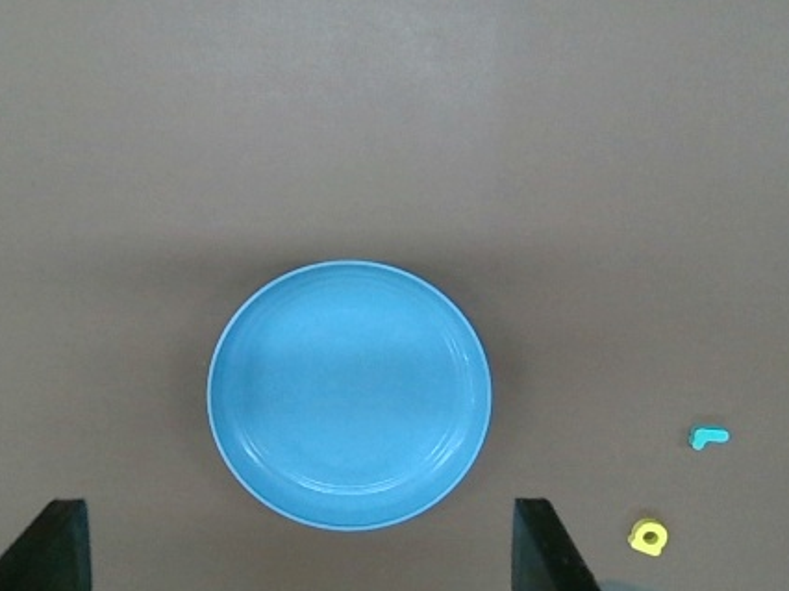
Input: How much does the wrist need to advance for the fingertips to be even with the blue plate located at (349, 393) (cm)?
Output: roughly 35.0 cm
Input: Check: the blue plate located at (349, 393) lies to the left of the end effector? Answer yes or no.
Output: no
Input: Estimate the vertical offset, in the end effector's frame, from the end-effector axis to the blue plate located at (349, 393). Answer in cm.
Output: down by 7.7 cm
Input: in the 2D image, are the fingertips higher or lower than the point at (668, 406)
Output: lower
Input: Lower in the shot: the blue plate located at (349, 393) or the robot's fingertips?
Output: the robot's fingertips
